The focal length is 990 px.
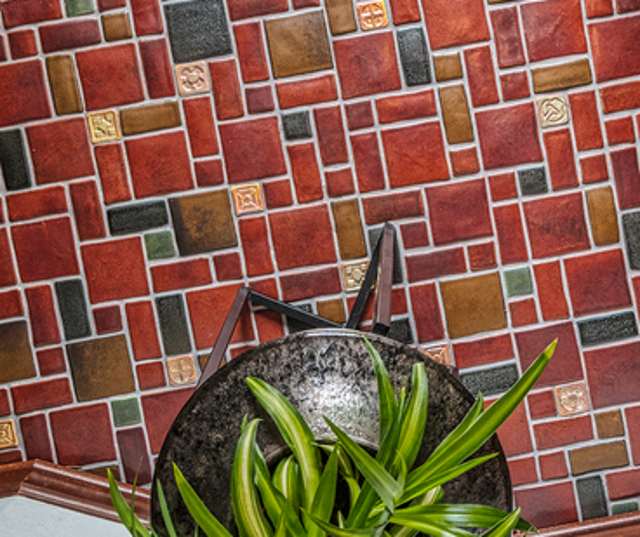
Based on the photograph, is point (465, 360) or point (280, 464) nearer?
point (280, 464)

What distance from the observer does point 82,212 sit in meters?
2.44

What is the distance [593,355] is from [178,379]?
0.99 m

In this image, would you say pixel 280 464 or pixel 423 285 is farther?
pixel 423 285

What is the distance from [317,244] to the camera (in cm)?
237

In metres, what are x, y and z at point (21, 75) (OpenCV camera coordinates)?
(-0.69, -0.46, 2.41)

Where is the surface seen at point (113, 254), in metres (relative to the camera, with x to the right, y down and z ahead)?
(-0.48, -0.04, 2.45)

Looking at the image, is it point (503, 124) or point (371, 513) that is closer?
point (371, 513)

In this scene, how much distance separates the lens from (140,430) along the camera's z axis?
2.49m

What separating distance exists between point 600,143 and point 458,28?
0.44 metres

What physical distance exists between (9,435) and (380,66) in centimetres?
123

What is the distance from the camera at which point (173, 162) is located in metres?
2.40

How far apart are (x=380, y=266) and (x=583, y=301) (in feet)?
1.69

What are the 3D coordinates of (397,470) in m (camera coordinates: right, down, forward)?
(0.11, 0.26, 1.35)

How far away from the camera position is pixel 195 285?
2.43 meters

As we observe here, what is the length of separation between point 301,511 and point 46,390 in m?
1.33

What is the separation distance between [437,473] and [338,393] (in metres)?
0.24

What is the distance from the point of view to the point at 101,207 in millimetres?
2437

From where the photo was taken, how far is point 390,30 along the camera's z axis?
7.48ft

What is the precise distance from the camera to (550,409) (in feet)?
7.76

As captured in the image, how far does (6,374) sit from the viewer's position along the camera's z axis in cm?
252
